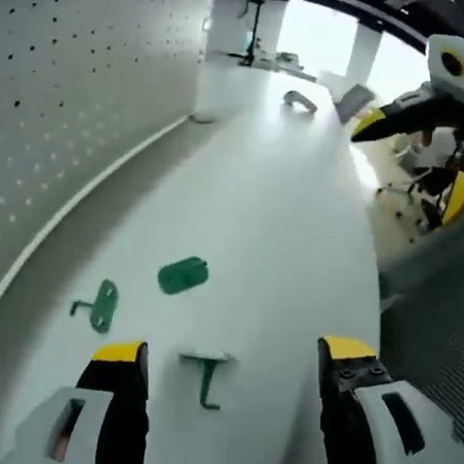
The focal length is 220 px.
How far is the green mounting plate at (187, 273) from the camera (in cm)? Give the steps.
Actual size: about 2.4 cm
Opposite edges: (178, 262), (188, 288)
Apparent size = sqrt((188 - 178)^2 + (288 - 262)^2) = 28 px
Depth = focal length * actual size / apparent size = 220 * 2.4 / 28 = 18.9 cm
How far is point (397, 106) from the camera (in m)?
0.142
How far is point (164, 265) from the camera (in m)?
0.196
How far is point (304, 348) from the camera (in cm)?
16.1
